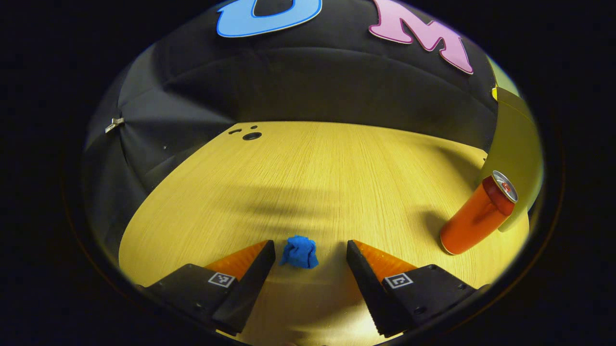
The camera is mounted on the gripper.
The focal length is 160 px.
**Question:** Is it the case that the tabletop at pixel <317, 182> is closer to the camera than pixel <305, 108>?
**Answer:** yes

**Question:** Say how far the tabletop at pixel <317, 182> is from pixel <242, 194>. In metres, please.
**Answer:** 0.11

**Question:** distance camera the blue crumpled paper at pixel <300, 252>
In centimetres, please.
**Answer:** 12

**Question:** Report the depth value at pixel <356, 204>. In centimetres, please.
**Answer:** 19

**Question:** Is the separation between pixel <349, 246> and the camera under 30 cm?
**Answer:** yes

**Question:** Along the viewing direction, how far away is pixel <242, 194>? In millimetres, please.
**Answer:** 202

